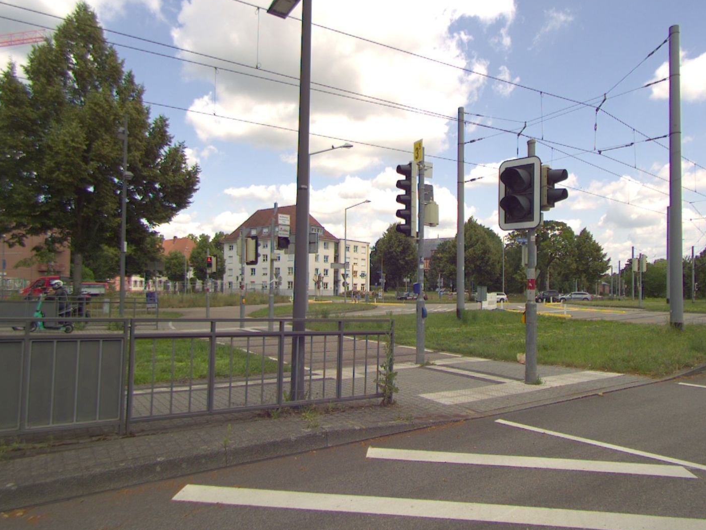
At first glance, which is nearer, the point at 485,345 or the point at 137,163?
the point at 485,345

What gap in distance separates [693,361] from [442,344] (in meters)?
4.96

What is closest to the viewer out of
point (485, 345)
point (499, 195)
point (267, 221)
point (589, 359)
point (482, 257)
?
point (499, 195)

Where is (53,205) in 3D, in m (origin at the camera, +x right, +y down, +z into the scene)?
(-14.53, -2.78, 24.38)

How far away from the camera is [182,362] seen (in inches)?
342

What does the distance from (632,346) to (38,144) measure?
25202mm

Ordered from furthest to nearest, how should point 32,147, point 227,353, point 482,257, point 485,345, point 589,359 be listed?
point 482,257
point 32,147
point 485,345
point 227,353
point 589,359

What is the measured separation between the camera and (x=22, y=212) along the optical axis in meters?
23.9

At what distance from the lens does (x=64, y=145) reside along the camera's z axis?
68.6ft

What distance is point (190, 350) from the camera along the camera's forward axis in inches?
396

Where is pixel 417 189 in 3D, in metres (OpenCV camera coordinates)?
(1.24, -1.39, 9.60)

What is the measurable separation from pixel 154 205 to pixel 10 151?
21.3 feet

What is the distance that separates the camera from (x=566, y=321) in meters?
17.9

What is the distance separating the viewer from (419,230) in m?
9.43

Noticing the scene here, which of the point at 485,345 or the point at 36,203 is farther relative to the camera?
the point at 36,203

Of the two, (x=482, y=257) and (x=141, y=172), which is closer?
(x=141, y=172)

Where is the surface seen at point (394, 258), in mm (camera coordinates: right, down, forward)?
(6543, -1029, 77892)

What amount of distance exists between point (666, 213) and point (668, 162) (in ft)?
4.62

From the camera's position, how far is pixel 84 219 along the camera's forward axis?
26.3 meters

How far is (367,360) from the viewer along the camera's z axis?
9211mm

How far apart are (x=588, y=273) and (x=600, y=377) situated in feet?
260

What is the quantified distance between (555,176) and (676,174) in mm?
9640

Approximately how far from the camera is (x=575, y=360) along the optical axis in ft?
29.3
